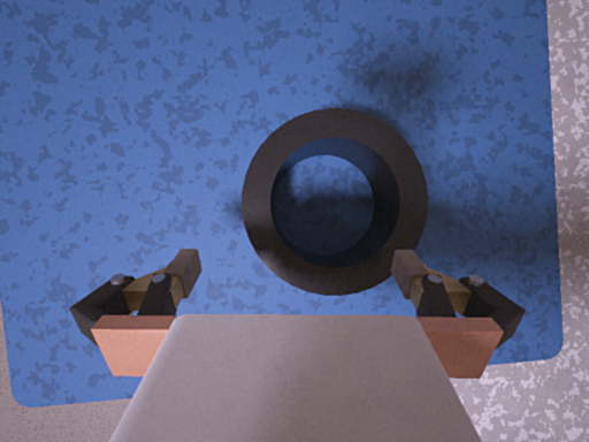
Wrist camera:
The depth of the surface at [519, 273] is 21 cm.
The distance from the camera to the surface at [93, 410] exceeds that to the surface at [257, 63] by 70 cm.
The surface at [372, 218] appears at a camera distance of 20 cm.
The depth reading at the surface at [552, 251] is 21 cm.
